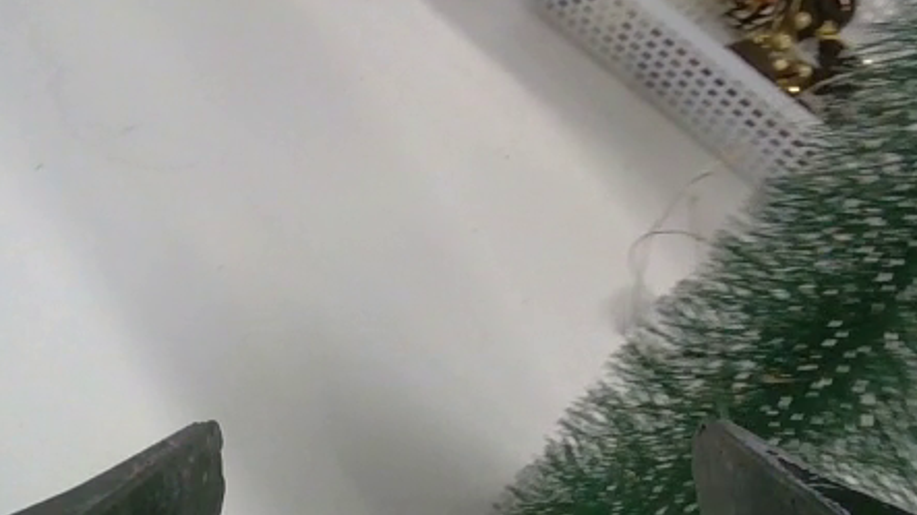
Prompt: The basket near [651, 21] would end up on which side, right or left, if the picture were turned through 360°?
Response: right

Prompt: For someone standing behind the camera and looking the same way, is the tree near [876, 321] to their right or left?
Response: right

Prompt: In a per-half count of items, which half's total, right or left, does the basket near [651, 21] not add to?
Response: left

